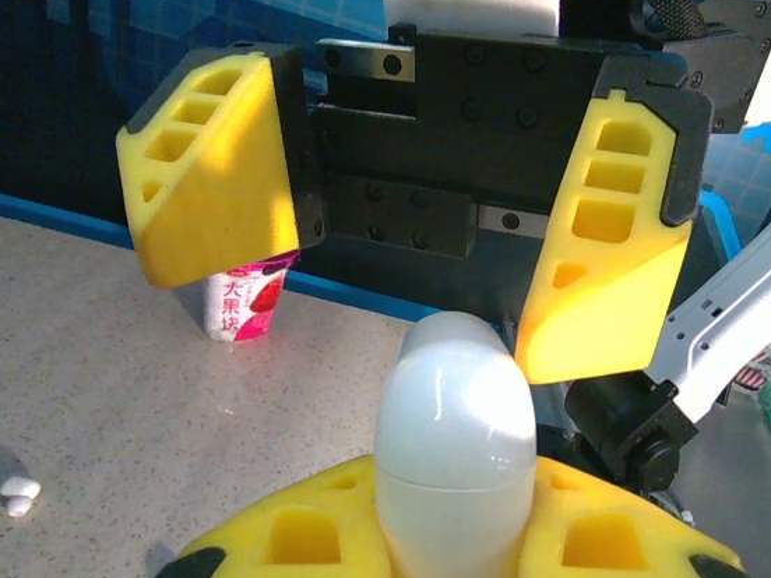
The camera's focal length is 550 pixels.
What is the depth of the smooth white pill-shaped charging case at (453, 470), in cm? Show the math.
Real span ≈ 1.9 cm
Edges: (376, 470), (534, 470)
Span in pixels = 534 − 376 = 158 px
Distance from the camera = focal length × real span ÷ span in pixels = 550 × 1.9 ÷ 158 = 6.6 cm
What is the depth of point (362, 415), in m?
0.50
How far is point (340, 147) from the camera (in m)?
0.17
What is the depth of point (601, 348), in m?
0.10
